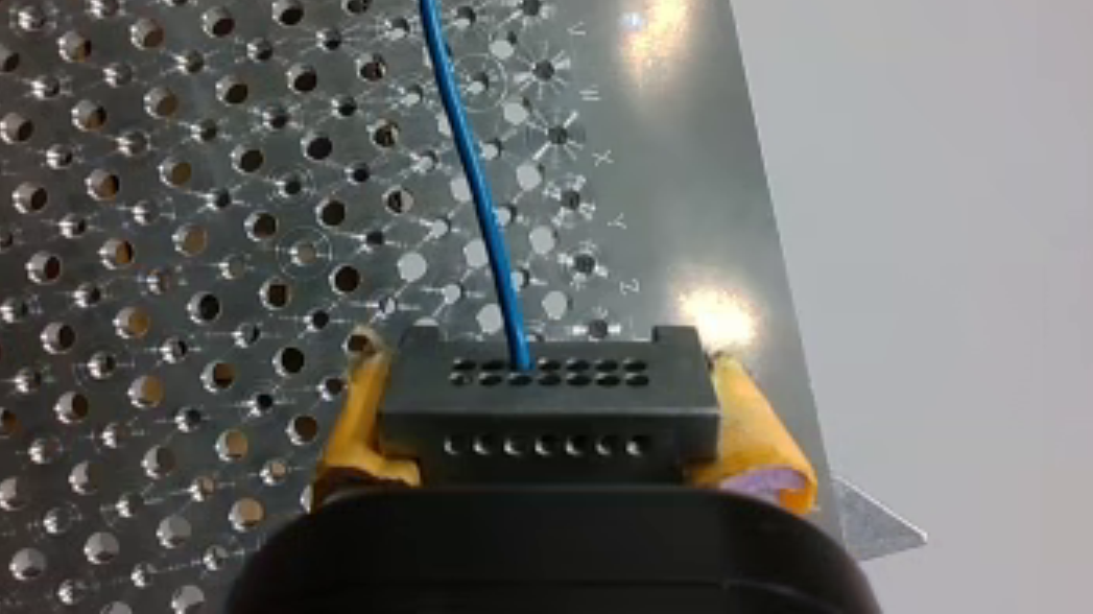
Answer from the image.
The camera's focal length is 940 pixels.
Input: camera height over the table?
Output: 0.292 metres
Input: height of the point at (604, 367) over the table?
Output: 0.166 metres
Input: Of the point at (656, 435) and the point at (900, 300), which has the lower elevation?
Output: the point at (900, 300)
